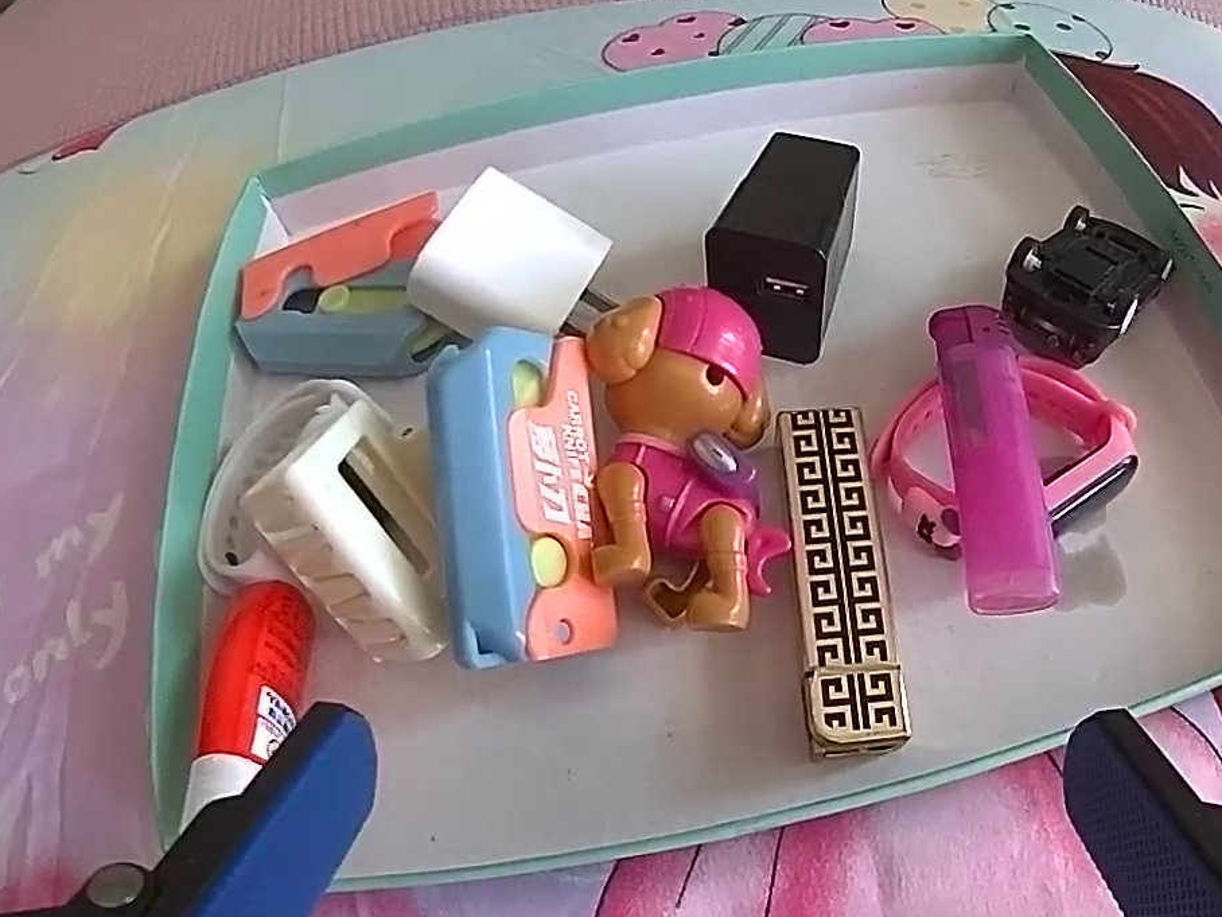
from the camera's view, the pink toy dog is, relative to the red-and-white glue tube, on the right.
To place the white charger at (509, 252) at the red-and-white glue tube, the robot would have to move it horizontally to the left in the image.
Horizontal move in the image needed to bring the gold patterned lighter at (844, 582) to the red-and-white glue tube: left.
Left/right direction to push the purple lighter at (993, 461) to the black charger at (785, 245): left.
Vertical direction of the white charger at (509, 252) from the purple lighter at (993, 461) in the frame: up
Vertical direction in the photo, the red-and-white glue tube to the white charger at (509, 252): up.
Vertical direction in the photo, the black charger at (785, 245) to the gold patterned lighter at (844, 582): down.
